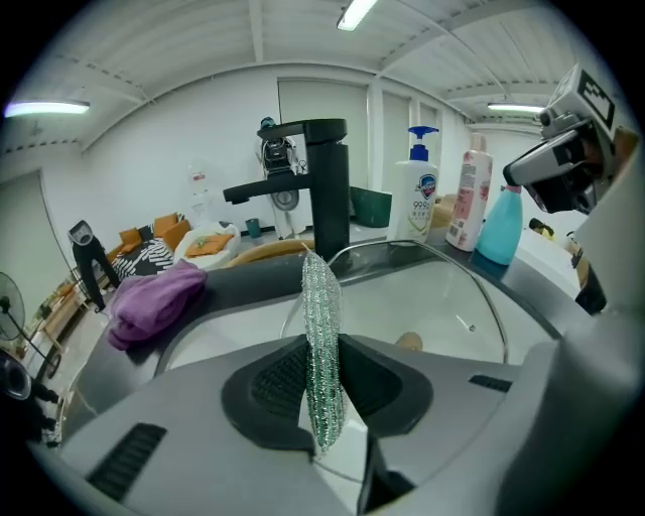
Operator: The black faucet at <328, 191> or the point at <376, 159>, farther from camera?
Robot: The point at <376, 159>.
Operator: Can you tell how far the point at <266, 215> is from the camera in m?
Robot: About 2.442 metres.
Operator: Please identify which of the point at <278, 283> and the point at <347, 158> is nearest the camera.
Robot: The point at <347, 158>.
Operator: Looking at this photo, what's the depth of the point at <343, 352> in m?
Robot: About 0.092 metres.
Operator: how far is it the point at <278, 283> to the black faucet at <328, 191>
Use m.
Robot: About 0.132 metres.
